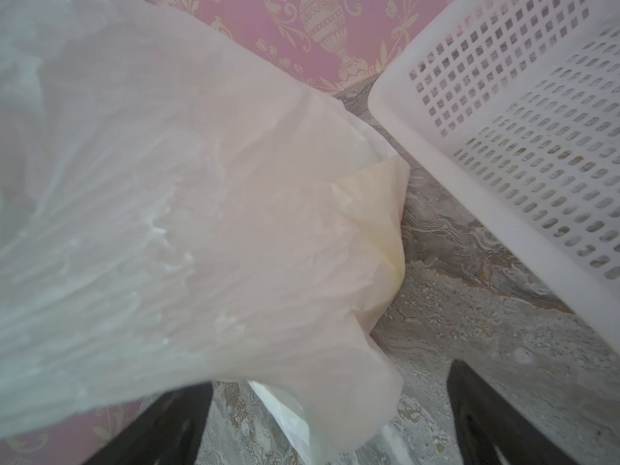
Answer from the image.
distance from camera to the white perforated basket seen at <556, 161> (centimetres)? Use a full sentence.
The estimated depth of the white perforated basket seen at <556, 161> from the camera is 20.6 cm.
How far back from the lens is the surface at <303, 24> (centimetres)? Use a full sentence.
The distance between the lens and the surface at <303, 24> is 46.3 cm.
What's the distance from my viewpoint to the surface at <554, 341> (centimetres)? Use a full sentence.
From the lens, the surface at <554, 341> is about 16.8 cm away.
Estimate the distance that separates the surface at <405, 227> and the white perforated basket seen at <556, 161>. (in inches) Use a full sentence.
The distance of the surface at <405, 227> from the white perforated basket seen at <556, 161> is about 5.5 in.
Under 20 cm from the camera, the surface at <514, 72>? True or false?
false
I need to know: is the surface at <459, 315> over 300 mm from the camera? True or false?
false
